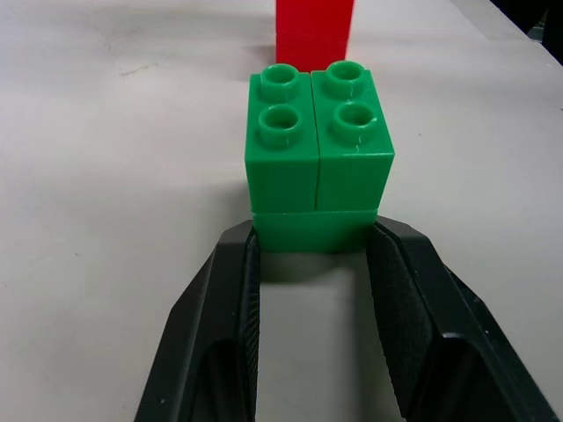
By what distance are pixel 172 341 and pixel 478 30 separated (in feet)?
0.685

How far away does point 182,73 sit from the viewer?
0.150 meters

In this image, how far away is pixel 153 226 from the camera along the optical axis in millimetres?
100

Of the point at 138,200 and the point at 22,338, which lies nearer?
the point at 22,338

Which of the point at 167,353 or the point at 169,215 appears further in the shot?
the point at 169,215

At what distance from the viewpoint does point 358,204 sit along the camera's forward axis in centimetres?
8.6

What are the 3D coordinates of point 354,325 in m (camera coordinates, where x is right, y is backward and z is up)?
(0.017, -0.082, -0.027)

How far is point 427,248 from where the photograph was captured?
0.259 ft

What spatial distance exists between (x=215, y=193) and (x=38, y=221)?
2.09 inches

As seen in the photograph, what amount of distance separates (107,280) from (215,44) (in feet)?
0.409

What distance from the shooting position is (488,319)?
0.063 m

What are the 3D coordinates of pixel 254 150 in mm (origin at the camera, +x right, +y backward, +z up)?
(-6, -78, 14)

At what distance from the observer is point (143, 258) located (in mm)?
93

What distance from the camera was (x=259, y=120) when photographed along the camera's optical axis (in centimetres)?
7.9

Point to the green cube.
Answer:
[318, 149]

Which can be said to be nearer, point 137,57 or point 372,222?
point 372,222

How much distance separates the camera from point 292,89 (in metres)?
0.087

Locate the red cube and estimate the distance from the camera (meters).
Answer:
(313, 31), 0.135 meters
